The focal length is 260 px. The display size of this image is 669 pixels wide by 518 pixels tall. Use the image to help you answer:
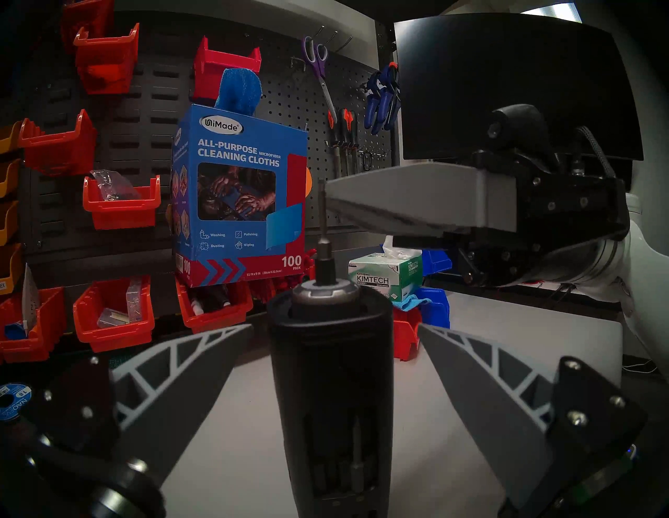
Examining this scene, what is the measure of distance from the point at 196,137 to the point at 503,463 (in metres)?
0.387

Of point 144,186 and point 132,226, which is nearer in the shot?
point 132,226

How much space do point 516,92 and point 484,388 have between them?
655 mm

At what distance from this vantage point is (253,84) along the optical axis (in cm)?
32.7

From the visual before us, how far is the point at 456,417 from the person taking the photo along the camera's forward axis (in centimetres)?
28.2

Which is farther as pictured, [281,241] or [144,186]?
[144,186]

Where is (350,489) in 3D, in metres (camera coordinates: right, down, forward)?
(0.008, 0.101, 0.098)

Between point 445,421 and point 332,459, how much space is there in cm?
24.9

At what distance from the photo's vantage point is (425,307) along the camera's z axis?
0.482m

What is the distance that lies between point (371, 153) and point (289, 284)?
1.712 feet

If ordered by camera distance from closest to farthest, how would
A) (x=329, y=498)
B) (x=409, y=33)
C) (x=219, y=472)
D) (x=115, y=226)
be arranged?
(x=329, y=498), (x=219, y=472), (x=115, y=226), (x=409, y=33)

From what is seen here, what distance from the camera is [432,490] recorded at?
0.626ft

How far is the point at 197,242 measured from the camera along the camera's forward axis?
32.0cm

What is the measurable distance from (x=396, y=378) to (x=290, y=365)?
13.11 inches

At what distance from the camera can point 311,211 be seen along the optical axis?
665 mm

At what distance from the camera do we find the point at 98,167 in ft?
1.253

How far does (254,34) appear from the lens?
51.6 cm

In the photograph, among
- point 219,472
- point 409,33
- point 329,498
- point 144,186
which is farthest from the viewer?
point 409,33

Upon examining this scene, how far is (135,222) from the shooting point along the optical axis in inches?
12.91

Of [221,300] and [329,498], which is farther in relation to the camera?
[221,300]

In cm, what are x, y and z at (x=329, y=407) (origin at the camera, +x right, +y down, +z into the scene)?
(-0.1, 5.5, 9.2)

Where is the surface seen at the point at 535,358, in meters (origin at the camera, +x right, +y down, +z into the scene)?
(0.339, 0.166, 0.376)

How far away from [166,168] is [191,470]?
49.5 centimetres
